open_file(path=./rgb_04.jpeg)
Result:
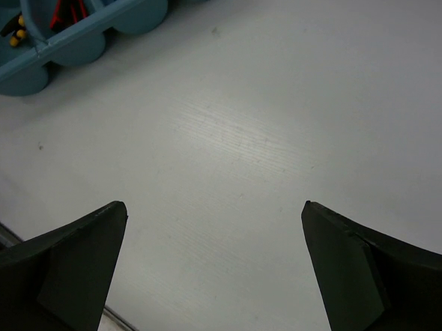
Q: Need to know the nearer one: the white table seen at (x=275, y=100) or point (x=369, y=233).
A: point (x=369, y=233)
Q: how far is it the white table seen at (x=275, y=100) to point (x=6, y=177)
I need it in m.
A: 0.467 m
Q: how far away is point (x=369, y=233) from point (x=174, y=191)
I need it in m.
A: 0.334 m
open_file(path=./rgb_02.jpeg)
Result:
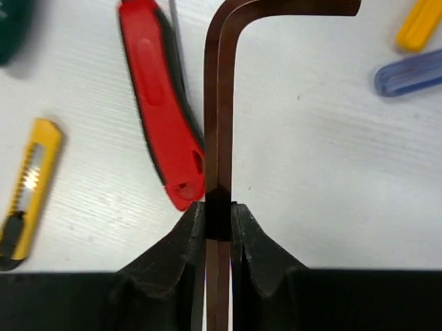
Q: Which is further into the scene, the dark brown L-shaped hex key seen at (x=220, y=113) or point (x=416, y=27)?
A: point (x=416, y=27)
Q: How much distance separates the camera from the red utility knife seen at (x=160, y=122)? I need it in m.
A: 0.238 m
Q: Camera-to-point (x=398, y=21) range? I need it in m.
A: 0.227 m
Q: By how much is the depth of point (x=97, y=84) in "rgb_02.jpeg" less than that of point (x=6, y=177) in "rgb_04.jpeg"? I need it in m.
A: 0.234 m
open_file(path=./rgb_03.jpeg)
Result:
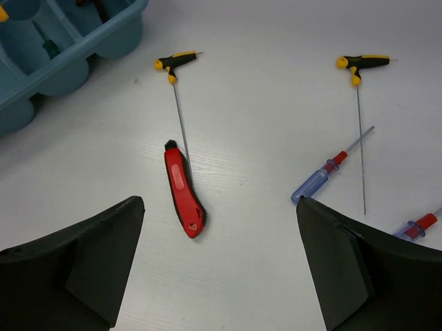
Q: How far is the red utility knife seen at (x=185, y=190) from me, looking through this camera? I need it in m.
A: 0.396 m
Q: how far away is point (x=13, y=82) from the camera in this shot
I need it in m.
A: 0.502 m
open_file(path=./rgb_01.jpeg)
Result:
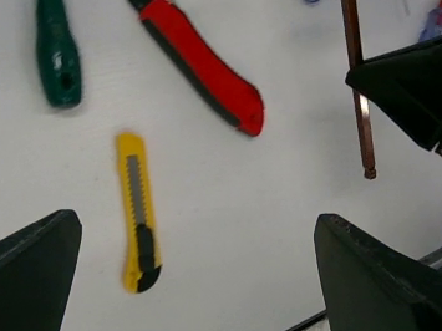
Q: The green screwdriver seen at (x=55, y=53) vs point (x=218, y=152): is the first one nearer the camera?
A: yes
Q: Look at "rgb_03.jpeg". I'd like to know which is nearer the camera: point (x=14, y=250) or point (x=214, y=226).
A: point (x=14, y=250)
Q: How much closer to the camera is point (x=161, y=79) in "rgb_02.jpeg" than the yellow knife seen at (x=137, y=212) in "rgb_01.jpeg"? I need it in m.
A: 0.152 m
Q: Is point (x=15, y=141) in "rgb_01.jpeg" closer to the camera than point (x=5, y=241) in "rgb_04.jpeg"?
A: yes
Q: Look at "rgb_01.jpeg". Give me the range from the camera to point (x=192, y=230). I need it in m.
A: 0.416 m
